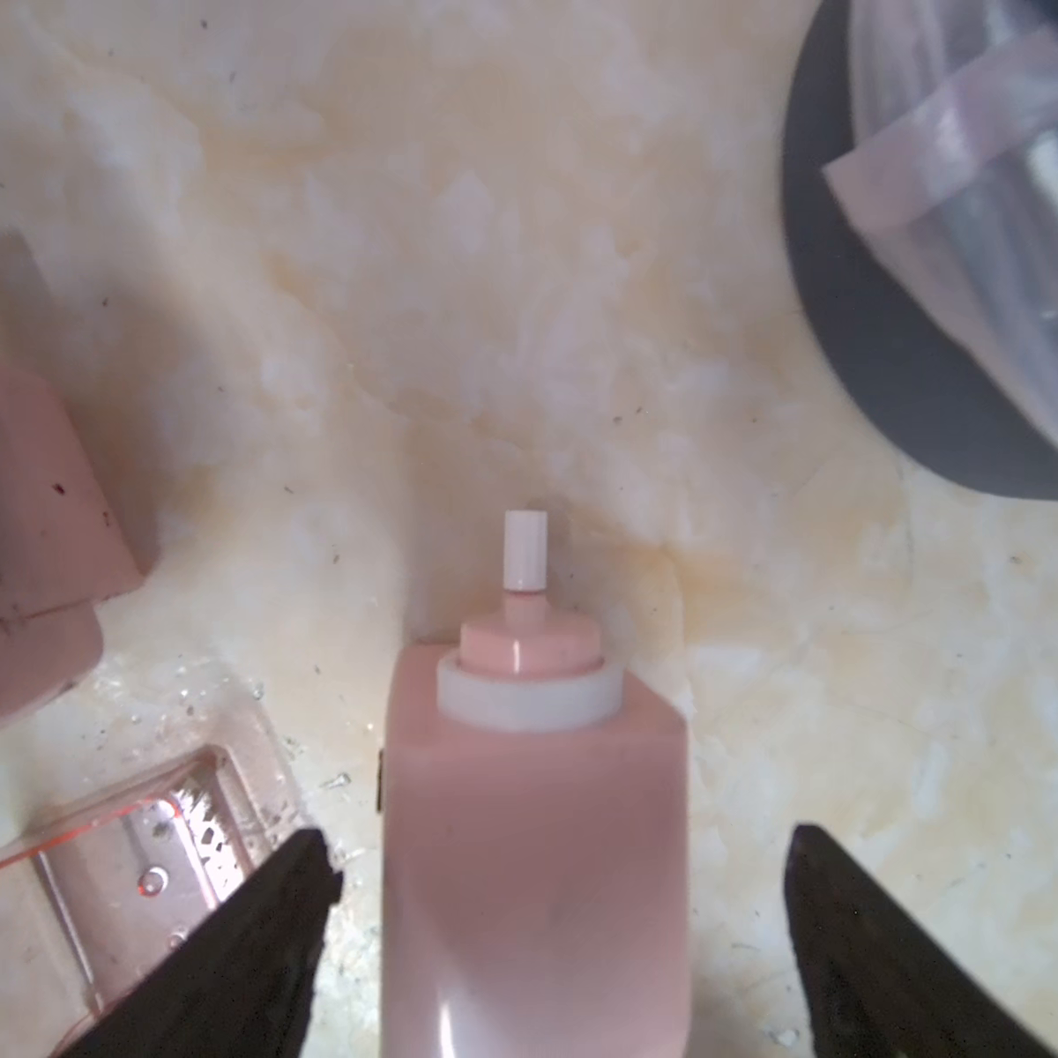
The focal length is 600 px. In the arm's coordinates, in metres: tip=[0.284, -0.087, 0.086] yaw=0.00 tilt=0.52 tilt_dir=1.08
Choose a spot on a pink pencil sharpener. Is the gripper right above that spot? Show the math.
Pink pencil sharpener: pixel (538, 826)
Where the gripper would land: (554, 859)
Gap right in the image ≈ -0.003 m
Gap up in the image ≈ 0.005 m
Image right, in the arm's axes = (cos(yaw), sin(yaw)) = (cos(0.00), sin(0.00)) = (1.000, 0.000)
Image up, in the arm's axes = (-sin(yaw), cos(yaw)) = (0.000, 1.000)
Move = gap right × image right + gap up × image up = -0.003 × (1.000, 0.000) + 0.005 × (0.000, 1.000) = (-0.003, 0.005) m
New position = tip + move = (0.284, -0.087) + (-0.003, 0.005) = (0.281, -0.082) m
Length of the move = √((-0.003)² + 0.005²) = 0.006 m
Lined up (within 0.02 m)? 0.006 < 0.02, so yes
